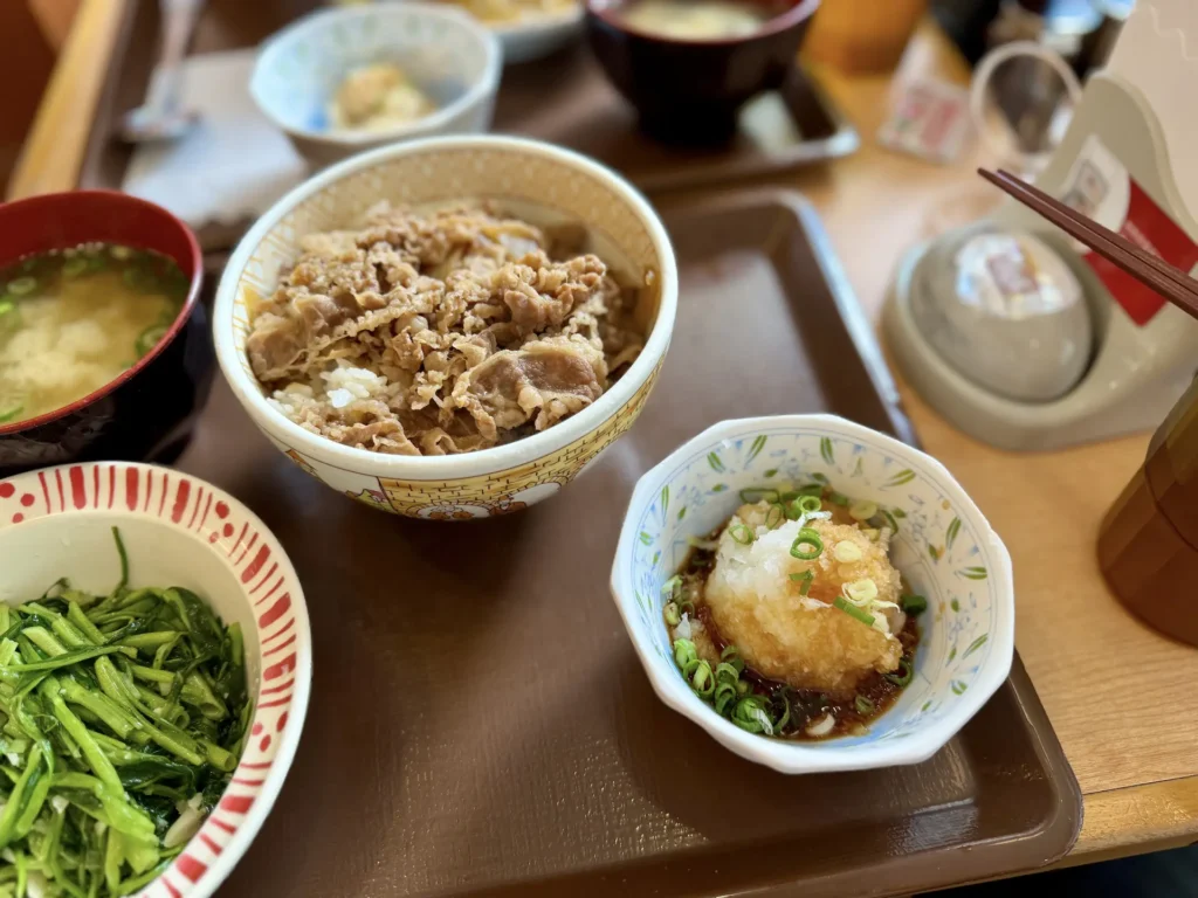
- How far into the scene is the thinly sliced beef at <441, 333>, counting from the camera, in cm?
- The depth is 35.1 cm.
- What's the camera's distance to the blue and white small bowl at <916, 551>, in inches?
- Maybe 13.5 in.
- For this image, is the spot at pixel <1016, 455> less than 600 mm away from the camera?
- Yep.
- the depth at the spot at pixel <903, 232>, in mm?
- The camera is 492 mm from the spot at pixel <903, 232>.
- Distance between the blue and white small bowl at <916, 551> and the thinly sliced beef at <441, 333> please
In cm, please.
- approx 16.2 cm
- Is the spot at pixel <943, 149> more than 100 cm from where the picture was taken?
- Nope.
